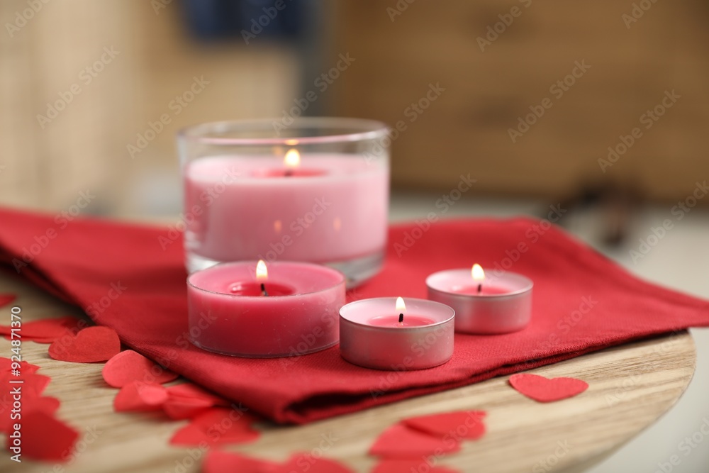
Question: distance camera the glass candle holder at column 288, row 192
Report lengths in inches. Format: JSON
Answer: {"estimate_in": 19.3}

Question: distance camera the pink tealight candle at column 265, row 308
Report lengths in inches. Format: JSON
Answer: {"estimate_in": 16.6}

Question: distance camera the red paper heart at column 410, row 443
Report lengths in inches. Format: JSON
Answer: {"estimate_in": 14.5}

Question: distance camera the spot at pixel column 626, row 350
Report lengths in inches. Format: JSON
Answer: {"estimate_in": 17.3}

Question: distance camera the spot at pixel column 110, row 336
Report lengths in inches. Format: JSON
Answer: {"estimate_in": 17.4}

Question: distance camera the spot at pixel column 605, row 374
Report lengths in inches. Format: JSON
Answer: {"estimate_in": 16.4}

